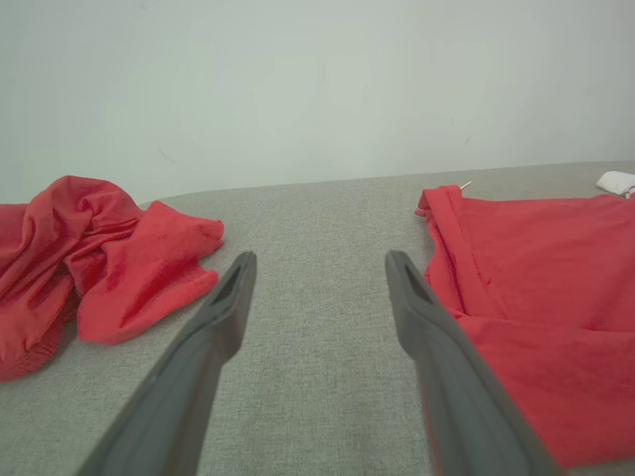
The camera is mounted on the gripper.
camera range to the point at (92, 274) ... 26 cm.
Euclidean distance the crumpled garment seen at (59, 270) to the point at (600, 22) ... 83 cm.
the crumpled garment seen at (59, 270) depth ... 24 cm.
